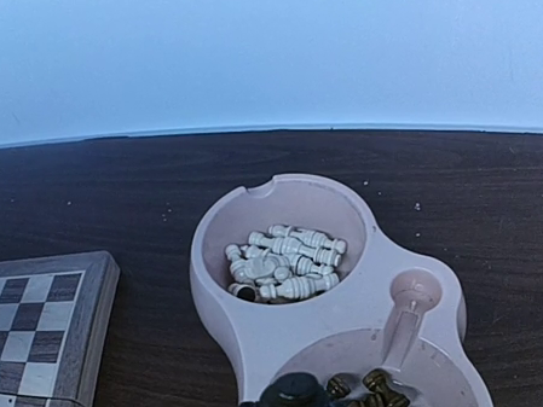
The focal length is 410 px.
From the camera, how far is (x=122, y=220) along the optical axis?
41.5 centimetres

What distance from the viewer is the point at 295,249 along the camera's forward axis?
327mm

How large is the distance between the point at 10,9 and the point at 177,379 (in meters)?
0.55

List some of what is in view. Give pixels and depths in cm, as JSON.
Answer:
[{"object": "pink double bowl", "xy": [256, 339], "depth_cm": 23.6}]

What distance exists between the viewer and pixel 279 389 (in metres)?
0.07

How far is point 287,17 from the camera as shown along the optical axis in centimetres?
43.2

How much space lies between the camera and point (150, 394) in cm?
26.8

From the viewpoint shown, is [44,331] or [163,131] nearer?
[44,331]

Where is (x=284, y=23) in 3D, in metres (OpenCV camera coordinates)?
(0.014, -0.206, 0.438)

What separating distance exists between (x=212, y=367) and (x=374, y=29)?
0.38 metres

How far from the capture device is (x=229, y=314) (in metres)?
0.25

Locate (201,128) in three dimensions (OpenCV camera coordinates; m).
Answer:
(-0.095, -0.101, 0.545)

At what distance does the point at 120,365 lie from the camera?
288 millimetres

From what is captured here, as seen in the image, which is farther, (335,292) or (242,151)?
(242,151)

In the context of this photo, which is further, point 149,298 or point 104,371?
point 149,298

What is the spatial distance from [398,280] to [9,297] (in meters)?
0.34

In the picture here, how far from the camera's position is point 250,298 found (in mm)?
287

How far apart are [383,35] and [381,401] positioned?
37.5cm
